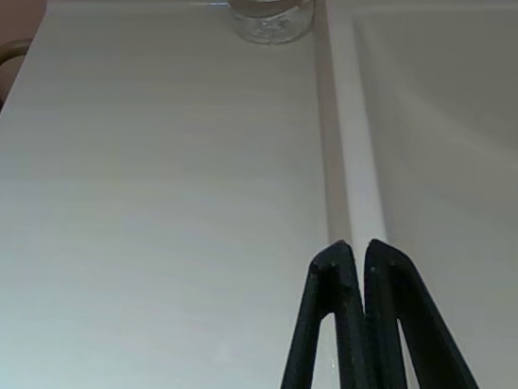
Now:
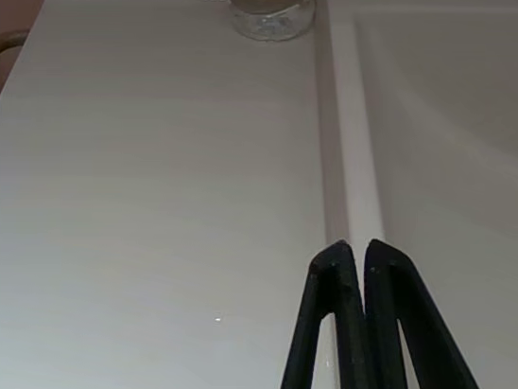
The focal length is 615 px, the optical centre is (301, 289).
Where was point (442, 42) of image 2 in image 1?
[441, 40]
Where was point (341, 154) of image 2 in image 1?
[341, 155]
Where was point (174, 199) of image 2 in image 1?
[177, 202]
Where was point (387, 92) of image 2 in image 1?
[386, 92]
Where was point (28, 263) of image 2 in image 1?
[35, 269]
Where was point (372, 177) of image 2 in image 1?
[372, 176]
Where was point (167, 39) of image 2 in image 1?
[168, 44]
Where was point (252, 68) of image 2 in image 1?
[253, 71]
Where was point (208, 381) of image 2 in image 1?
[213, 382]
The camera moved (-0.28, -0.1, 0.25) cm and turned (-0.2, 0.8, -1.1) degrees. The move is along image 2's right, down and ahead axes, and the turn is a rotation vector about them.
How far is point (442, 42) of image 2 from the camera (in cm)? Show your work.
Same point in image 1: (441, 40)
Lens distortion: small
With the camera's turn undone = (441, 40) rotated by (0.2, -0.8, 1.1) degrees = (437, 41)
Disparity in x = 437 - 442 = -5 px, too small to triangulate
Depth ~ 42.3 cm
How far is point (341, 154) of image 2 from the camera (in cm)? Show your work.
Same point in image 1: (341, 155)
Lens distortion: small
With the camera's turn undone = (341, 155) rotated by (0.2, -0.8, 1.1) degrees = (335, 154)
Disparity in x = 335 - 341 = -6 px, too small to triangulate
Depth ~ 31.8 cm
